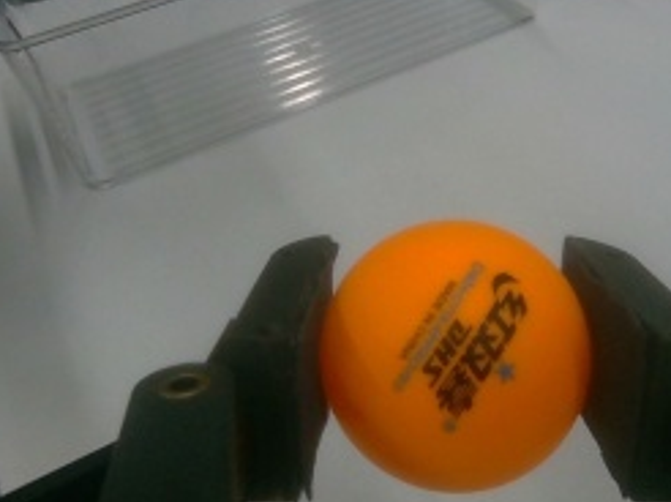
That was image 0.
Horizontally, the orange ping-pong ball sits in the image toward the right.
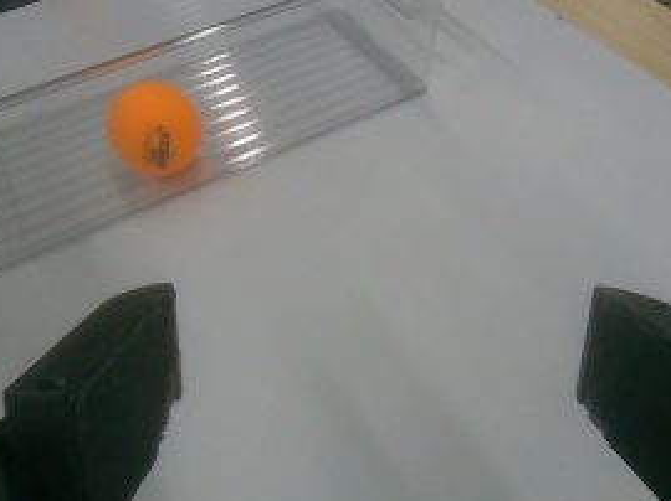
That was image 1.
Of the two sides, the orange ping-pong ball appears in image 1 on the left.
